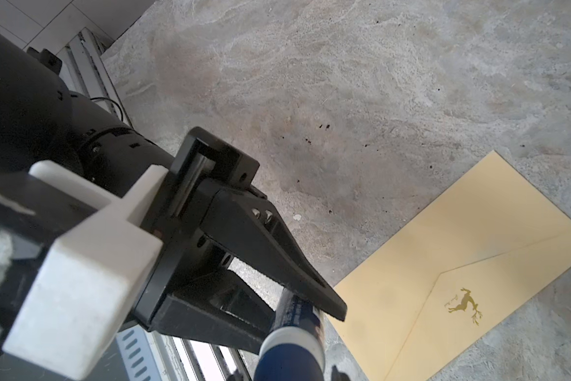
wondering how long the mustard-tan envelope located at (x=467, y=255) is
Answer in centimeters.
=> Roughly 22.1 centimeters.
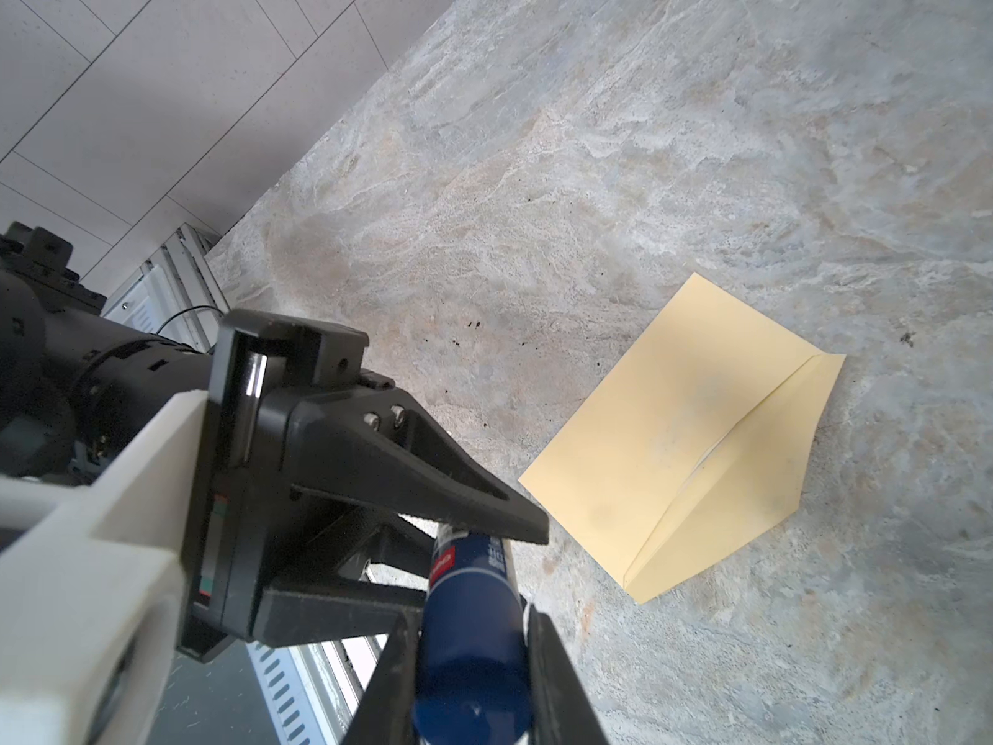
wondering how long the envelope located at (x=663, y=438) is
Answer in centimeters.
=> Roughly 21.9 centimeters.
